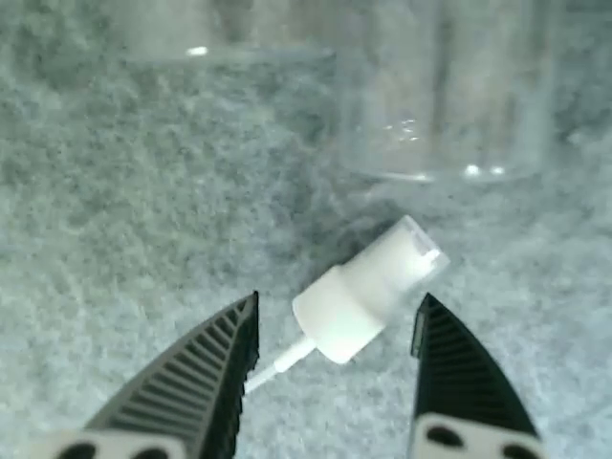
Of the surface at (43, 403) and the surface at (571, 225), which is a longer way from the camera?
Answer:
The surface at (43, 403)
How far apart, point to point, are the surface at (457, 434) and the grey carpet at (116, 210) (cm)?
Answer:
Roughly 10.4cm
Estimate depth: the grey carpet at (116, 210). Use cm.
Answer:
Roughly 12.6cm
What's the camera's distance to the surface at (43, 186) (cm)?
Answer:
Roughly 12.3cm
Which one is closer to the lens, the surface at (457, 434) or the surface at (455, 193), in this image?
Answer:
The surface at (457, 434)
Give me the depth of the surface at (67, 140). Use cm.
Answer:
Roughly 11.7cm
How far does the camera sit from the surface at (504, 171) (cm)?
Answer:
Roughly 12.1cm
